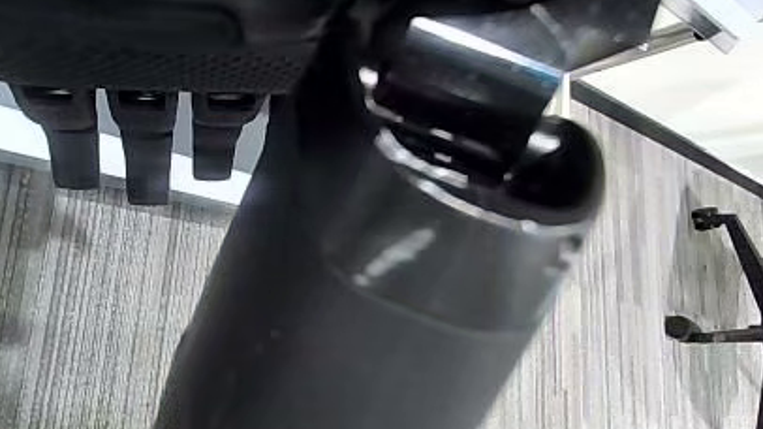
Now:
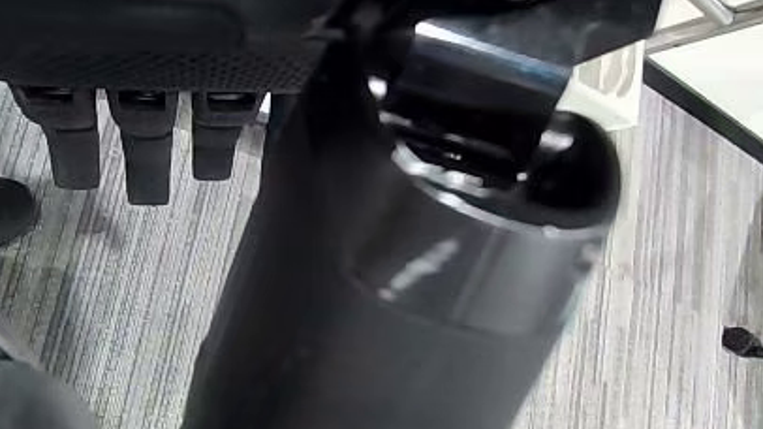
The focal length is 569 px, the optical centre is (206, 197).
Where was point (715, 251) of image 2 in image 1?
[649, 245]
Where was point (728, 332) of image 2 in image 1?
[668, 320]
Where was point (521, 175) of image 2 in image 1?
on the gripper
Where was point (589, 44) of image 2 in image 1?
on the gripper
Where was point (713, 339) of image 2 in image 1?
[656, 331]
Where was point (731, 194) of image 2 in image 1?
[658, 189]
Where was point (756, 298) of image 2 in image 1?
[690, 283]
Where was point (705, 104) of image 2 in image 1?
[625, 110]
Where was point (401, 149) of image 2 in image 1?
moved
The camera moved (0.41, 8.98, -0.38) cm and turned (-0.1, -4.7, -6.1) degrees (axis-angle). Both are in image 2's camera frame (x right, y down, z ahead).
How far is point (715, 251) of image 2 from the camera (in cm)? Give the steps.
Same point in image 1: (649, 245)
Lens distortion: small
Without the rotation = (649, 245) rotated by (0.1, 4.7, 6.1) degrees = (721, 300)
Disparity in y = 300 − 251 = 49 px
Pixels from centre = 300 − 197 = 103 px
Depth = (focal length × move down − pixels from centre × move ahead) / disparity = (569 × 8.98 − 103 × (-0.38)) / 49 = (5109.62 − (-39.14)) / 49 = 5148.76 / 49 = 105.1 cm
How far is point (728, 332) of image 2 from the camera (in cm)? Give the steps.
Same point in image 1: (668, 320)
Lens distortion: small
Without the rotation = (668, 320) rotated by (0.1, 4.7, 6.1) degrees = (733, 383)
Disparity in y = 383 − 332 = 51 px
Pixels from centre = 383 − 197 = 186 px
Depth = (focal length × move down − pixels from centre × move ahead) / disparity = (569 × 8.98 − 186 × (-0.38)) / 51 = (5109.62 − (-70.68)) / 51 = 5180.3 / 51 = 101.6 cm
